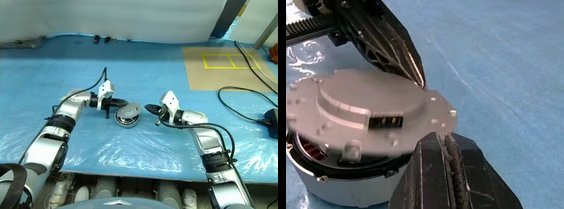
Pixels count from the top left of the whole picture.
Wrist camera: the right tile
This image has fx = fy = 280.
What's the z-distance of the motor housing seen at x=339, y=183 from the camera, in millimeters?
136 millimeters.

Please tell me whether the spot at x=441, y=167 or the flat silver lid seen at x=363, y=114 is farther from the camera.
The flat silver lid seen at x=363, y=114 is the farther one.

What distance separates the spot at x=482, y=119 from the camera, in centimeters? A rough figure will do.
That's 22 centimeters.

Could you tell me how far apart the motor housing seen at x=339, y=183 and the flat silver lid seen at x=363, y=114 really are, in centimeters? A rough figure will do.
Around 4 centimeters.

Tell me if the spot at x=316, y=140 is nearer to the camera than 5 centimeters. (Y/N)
N

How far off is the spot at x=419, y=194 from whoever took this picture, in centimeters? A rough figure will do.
About 6 centimeters from the camera.

